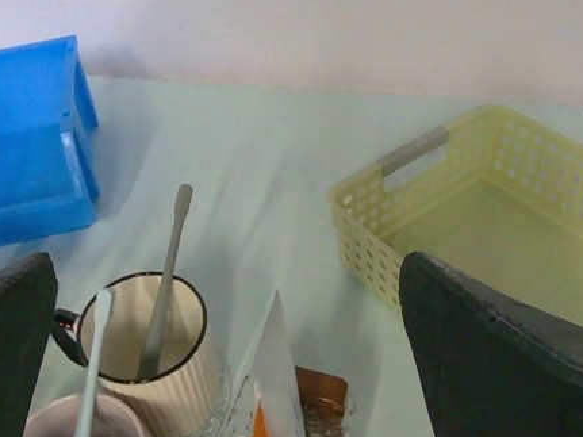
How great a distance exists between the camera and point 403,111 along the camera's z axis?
684 millimetres

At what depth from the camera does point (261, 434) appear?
0.283 meters

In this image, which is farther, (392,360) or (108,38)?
(108,38)

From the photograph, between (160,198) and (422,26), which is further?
(422,26)

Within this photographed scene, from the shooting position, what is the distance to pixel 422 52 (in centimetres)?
72.3

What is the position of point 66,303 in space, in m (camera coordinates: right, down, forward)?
(-0.205, 0.078, 0.514)

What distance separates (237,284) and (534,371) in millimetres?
441

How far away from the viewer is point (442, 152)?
1.977ft

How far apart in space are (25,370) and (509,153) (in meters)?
0.537

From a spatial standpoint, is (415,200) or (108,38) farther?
(108,38)

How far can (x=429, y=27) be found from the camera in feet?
2.294

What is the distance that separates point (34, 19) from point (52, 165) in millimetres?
285

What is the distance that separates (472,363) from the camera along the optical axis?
0.363 feet

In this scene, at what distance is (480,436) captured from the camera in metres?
0.107

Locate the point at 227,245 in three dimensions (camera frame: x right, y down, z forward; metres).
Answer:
(-0.062, 0.025, 0.554)

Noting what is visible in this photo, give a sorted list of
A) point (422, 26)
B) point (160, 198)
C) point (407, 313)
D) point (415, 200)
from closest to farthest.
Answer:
1. point (407, 313)
2. point (415, 200)
3. point (160, 198)
4. point (422, 26)

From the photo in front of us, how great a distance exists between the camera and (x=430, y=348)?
13.2 centimetres

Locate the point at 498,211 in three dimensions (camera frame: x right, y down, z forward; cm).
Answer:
(19.1, -0.7, 56.7)

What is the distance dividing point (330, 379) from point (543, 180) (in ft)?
1.016

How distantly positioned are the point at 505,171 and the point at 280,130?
24.1cm

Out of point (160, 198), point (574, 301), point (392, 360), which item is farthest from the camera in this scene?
point (160, 198)

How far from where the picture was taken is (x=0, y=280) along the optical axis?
11.2 cm

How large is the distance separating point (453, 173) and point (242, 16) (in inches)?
13.47
